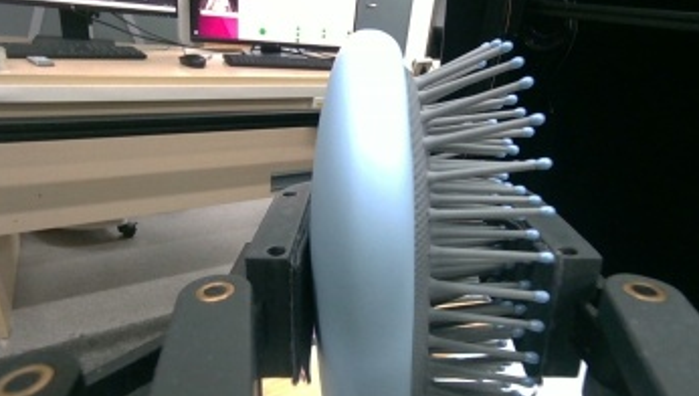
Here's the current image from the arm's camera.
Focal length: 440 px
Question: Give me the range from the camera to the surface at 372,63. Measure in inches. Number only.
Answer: 3.4

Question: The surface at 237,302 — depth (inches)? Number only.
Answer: 2.8

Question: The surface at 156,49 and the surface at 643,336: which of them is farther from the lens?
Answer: surface at 156,49

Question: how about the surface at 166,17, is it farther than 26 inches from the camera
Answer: yes

